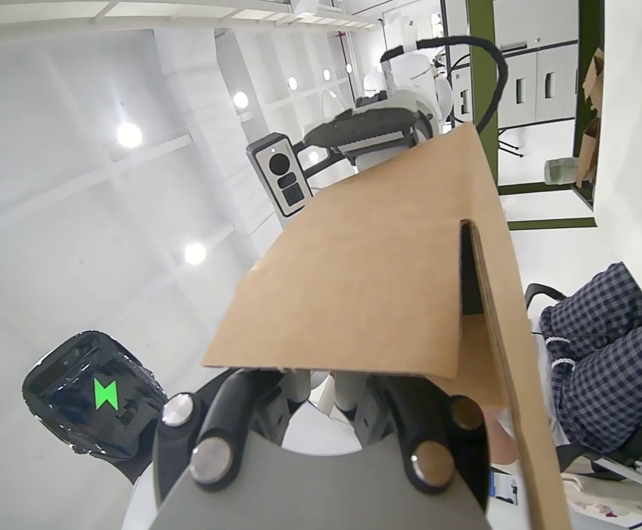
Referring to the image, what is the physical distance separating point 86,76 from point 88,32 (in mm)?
500

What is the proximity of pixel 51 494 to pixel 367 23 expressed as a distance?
7599mm

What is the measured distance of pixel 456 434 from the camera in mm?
64

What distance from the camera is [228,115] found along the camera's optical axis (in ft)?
13.735

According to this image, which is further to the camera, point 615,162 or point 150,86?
point 150,86

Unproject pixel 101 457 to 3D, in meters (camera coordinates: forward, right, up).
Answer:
(0.456, -0.344, -0.300)

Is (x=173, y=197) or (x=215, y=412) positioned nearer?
(x=215, y=412)

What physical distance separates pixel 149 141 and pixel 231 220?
1.486 metres

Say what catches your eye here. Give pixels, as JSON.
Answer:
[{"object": "carton", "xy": [368, 279]}]

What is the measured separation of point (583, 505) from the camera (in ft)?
2.335

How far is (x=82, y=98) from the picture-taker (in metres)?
3.336

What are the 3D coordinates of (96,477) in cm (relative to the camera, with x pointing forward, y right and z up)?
(285.9, -222.3, -209.7)

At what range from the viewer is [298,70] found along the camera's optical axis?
496.7 cm

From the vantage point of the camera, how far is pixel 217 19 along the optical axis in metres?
3.672

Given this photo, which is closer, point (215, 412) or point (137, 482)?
point (215, 412)

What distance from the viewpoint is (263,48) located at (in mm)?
4396

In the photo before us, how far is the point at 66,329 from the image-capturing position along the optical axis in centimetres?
323.8

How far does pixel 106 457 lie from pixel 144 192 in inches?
161.28
